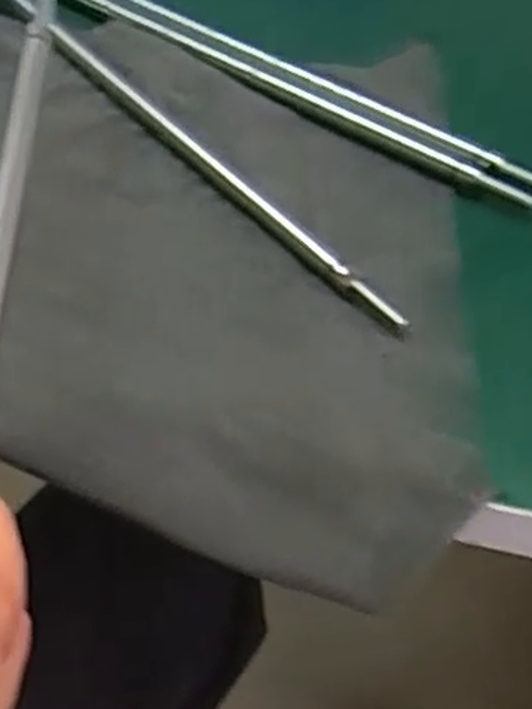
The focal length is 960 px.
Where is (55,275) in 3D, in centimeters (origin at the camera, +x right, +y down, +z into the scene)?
(-6.0, -2.2, 28.1)

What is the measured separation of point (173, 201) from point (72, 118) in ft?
0.18

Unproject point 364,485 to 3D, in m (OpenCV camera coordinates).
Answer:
(0.025, 0.032, 0.236)

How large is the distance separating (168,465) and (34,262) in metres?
0.08

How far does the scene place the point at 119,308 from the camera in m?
0.27

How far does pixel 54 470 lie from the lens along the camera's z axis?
0.25m

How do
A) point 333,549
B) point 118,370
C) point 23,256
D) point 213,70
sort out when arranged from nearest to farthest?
point 333,549, point 118,370, point 23,256, point 213,70

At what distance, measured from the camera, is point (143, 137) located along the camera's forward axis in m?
0.32

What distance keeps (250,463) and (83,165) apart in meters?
0.12

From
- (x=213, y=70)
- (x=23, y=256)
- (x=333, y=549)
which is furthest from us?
(x=213, y=70)

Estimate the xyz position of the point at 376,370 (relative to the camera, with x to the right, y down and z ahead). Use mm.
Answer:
(30, 4, 258)

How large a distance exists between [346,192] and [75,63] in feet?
0.37

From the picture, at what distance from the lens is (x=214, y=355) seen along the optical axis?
257 millimetres

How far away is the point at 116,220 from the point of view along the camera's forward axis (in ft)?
0.96

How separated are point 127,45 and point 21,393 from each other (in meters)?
0.15

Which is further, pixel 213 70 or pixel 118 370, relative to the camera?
pixel 213 70

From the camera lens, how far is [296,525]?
233 mm

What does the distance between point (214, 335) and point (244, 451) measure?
3.6cm

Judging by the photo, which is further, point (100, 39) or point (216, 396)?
point (100, 39)

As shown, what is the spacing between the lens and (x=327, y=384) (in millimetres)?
253

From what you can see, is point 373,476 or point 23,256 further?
point 23,256

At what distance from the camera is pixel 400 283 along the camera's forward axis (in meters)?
0.28

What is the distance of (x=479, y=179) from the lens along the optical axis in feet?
0.96
